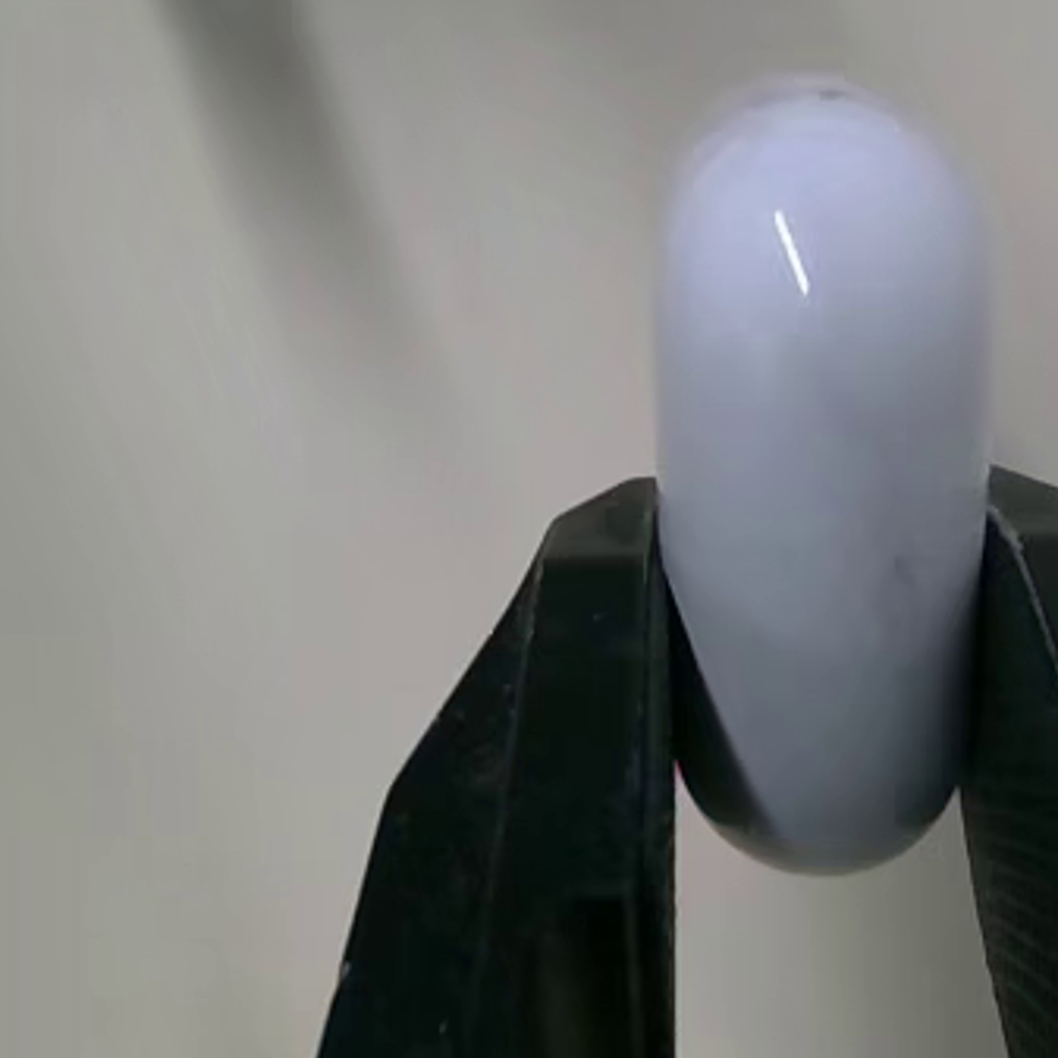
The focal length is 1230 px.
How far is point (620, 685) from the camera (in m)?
0.065
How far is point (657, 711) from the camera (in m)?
0.067
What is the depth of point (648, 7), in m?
0.197
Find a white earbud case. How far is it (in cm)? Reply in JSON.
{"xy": [820, 415], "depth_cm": 6.8}
